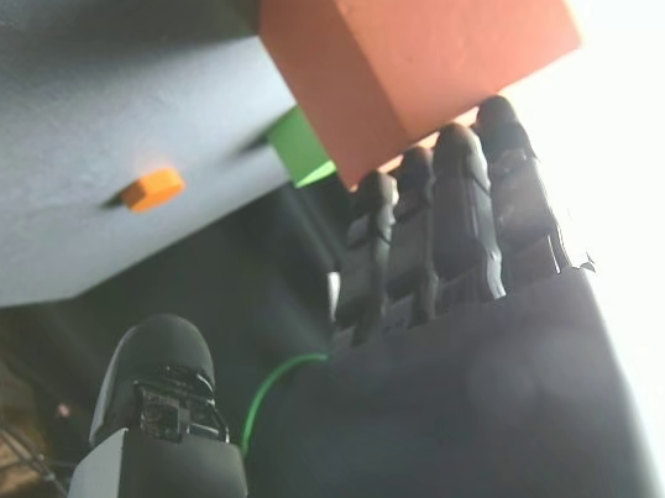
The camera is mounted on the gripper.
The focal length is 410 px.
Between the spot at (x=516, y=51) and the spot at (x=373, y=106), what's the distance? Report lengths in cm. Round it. 7
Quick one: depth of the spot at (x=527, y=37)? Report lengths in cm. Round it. 17
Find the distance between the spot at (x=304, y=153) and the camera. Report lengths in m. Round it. 0.43
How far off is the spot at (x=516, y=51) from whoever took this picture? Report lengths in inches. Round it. 7
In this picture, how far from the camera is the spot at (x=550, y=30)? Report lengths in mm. 172
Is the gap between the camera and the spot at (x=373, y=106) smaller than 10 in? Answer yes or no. yes
